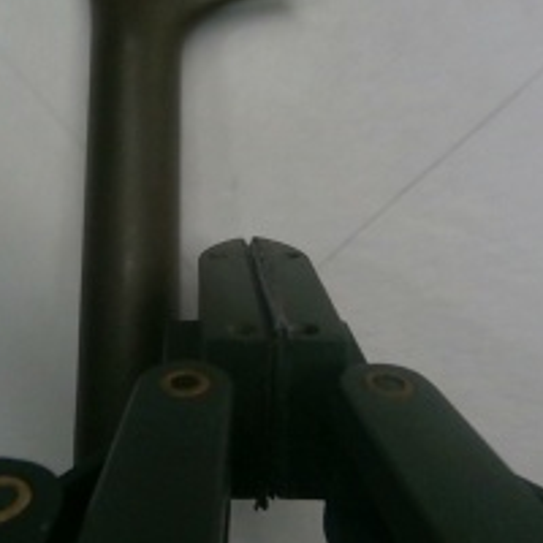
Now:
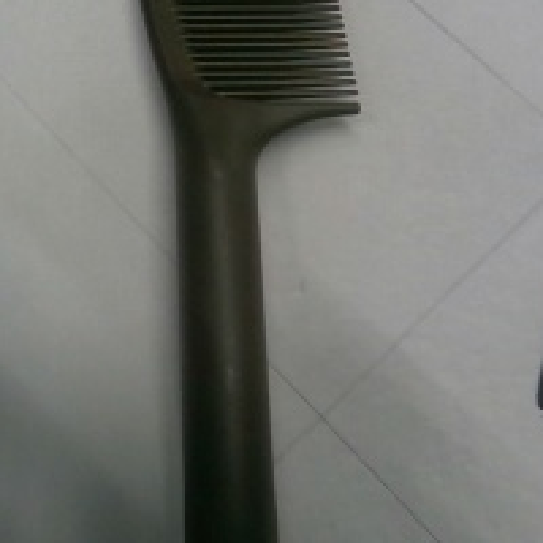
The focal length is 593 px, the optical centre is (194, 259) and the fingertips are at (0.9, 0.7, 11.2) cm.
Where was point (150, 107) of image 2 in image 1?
out of view
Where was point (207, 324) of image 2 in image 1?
[109, 207]
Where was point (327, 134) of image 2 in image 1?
[269, 18]
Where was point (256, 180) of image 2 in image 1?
[181, 61]
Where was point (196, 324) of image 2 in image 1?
[99, 210]
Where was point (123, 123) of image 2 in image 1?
[43, 4]
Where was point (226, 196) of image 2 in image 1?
[138, 70]
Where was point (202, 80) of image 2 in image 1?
out of view
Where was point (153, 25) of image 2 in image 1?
out of view
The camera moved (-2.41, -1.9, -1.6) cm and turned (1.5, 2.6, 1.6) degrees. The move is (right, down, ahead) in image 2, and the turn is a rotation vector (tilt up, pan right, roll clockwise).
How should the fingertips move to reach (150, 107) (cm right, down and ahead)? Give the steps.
Match in image 1: out of view, so can't triangulate
Depth ≈ 15.2 cm
Right of the camera = (x - centre x) * depth / focal length = (150 - 194) * 15.2 / 593 = -1.1 cm
Down from the camera = (y - centre y) * depth / focal length = (107 - 259) * 15.2 / 593 = -3.9 cm
From the fingertips = (right, down, depth) - fingertips = (-1.1, -3.9, 15.2) - (0.9, 0.7, 11.2) = (-2.0, -4.6, 4.0) cm
Would closing now pinch that exact spot? no
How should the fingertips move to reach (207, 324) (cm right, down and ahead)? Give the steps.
Match in image 1: (109, 207)
Lens distortion: small
Without the rotation = (109, 207) rotated by (-1.5, -2.6, -1.6) degrees = (80, 225)
Parallax in x = 80 - 207 = -127 px
Pixels from centre = 80 - 194 = -114 px
Depth = (focal length * move right - pixels from centre * move ahead) / parallax = (593 * (-2.41) - (-114) * (-1.6)) / (-127) = (-1429.13 - 182.4) / (-127) = -1611.53 / (-127) = 12.7 cm
Right of the camera = (x - centre x) * depth / focal length = (207 - 194) * 12.7 / 593 = 0.3 cm
Down from the camera = (y - centre y) * depth / focal length = (324 - 259) * 12.7 / 593 = 1.4 cm
From the fingertips = (right, down, depth) - fingertips = (0.3, 1.4, 12.7) - (0.9, 0.7, 11.2) = (-0.6, 0.7, 1.5) cm
Would closing now pinch that exact spot? maybe
